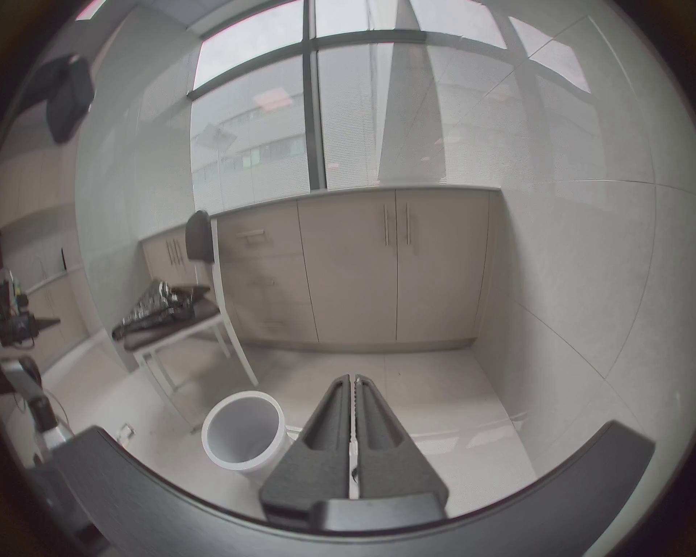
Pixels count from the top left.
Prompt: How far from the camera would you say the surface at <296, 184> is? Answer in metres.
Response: Roughly 1.083m.

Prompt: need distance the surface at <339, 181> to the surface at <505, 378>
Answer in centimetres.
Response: Around 131.4cm, point to point.

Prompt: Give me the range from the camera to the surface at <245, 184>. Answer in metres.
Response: About 1.139m.

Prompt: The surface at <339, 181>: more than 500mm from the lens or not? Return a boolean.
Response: True

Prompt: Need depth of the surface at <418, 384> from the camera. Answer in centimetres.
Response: Roughly 71.9cm from the viewpoint.

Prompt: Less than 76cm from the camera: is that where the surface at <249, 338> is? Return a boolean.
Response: False

